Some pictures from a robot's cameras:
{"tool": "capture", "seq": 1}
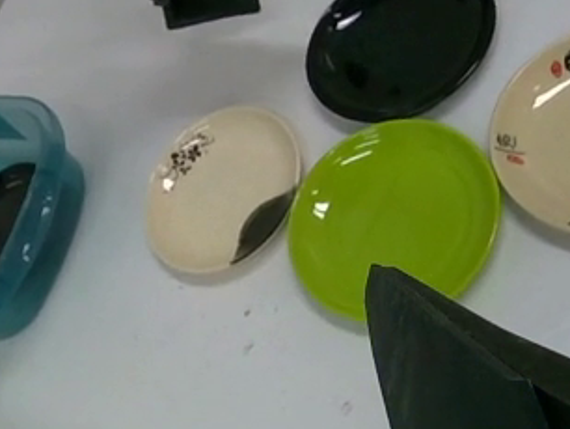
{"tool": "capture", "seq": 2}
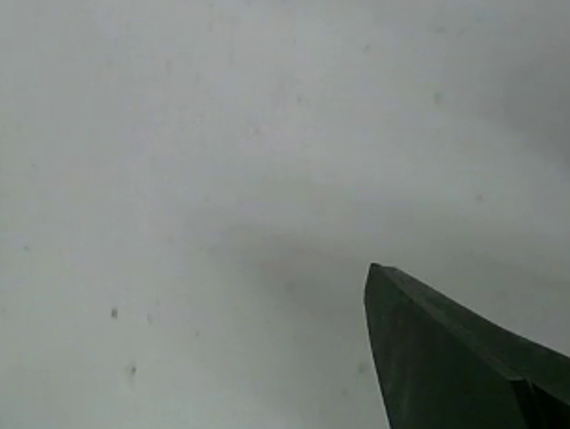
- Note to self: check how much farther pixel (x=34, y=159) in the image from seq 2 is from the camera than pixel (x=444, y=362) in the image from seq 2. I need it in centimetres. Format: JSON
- {"answer_cm": 21.8}
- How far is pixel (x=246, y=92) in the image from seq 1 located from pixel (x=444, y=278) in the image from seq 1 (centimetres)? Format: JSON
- {"answer_cm": 25.8}
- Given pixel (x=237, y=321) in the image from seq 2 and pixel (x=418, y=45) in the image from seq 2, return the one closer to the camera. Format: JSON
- {"answer": "pixel (x=418, y=45) in the image from seq 2"}
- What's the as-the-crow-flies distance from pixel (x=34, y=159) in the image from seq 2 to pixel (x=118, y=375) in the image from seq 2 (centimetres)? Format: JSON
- {"answer_cm": 10.7}
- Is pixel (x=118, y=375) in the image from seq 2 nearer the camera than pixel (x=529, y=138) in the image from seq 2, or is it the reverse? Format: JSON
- {"answer": "pixel (x=529, y=138) in the image from seq 2"}
